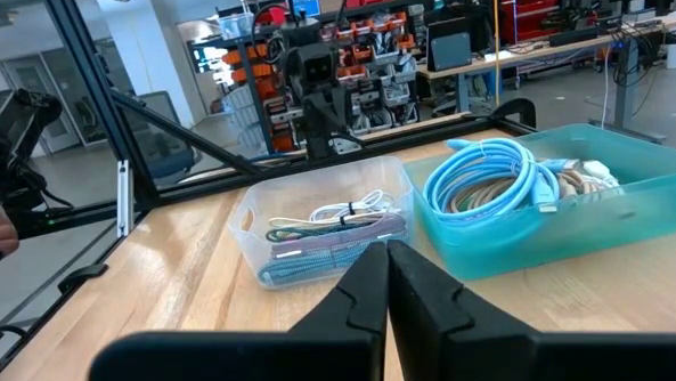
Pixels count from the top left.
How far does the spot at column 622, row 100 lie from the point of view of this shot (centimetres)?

255.6

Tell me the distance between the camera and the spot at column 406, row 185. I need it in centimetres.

43.6

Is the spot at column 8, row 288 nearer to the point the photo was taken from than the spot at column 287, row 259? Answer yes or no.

no

